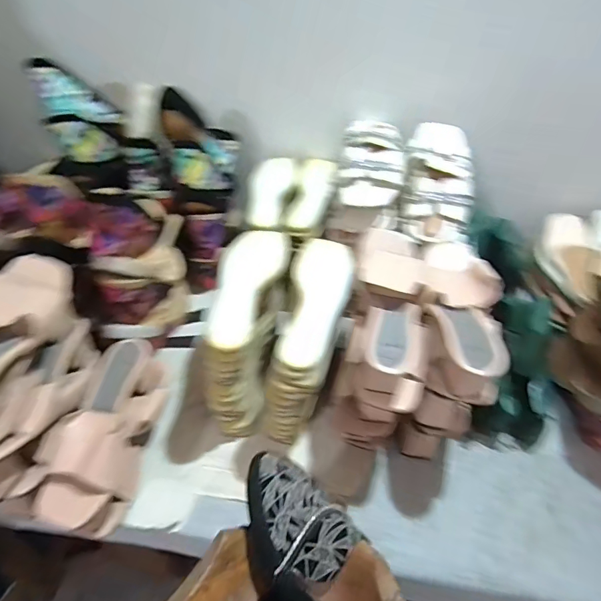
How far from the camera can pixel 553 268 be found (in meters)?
0.877

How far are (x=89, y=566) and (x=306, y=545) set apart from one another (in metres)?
1.181

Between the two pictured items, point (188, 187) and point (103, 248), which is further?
point (188, 187)

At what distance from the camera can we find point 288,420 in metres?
0.636

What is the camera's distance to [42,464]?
554mm

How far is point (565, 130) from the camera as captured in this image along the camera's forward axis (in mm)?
1452

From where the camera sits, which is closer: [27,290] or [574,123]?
[27,290]

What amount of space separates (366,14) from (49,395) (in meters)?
1.176

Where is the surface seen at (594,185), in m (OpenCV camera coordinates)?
(0.934, -0.366, 1.406)

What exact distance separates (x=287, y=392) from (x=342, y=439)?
6.60 inches

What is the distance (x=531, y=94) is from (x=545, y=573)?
1380 millimetres

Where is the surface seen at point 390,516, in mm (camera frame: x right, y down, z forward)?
(125, 300, 614)

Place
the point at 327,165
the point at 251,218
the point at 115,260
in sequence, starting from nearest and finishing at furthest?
1. the point at 115,260
2. the point at 251,218
3. the point at 327,165

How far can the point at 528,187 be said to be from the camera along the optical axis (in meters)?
1.530

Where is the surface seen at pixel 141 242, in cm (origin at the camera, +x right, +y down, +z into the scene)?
(-24.0, -8.7, 66.9)

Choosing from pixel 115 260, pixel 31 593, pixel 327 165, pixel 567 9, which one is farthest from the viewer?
pixel 567 9

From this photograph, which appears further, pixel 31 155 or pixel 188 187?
pixel 31 155

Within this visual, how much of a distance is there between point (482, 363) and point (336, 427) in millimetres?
259

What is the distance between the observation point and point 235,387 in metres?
0.623

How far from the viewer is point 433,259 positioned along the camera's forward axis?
24.72 inches

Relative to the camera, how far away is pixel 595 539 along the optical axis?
0.610 m

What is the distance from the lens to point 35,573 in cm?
110.9

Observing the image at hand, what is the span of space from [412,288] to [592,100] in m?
1.265
